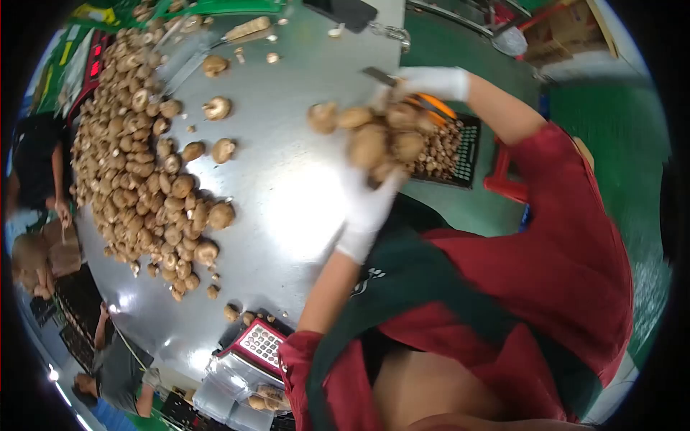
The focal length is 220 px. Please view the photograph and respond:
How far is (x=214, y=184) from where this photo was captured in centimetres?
38.6

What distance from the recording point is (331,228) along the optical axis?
1.313 feet

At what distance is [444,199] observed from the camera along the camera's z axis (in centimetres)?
124.3

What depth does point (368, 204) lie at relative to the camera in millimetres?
304

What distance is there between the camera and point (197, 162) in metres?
0.378

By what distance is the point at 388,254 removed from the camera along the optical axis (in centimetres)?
31.3

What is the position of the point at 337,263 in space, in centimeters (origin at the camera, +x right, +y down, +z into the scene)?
(-0.6, 7.7, 31.8)

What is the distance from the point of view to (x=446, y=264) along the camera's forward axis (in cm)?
20.4

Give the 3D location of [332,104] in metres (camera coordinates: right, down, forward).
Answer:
(-0.013, -0.159, 0.305)

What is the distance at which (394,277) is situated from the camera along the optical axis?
10.81 inches

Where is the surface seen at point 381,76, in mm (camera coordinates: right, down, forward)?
(54, -184, 257)

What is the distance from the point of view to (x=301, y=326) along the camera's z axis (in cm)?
30.3
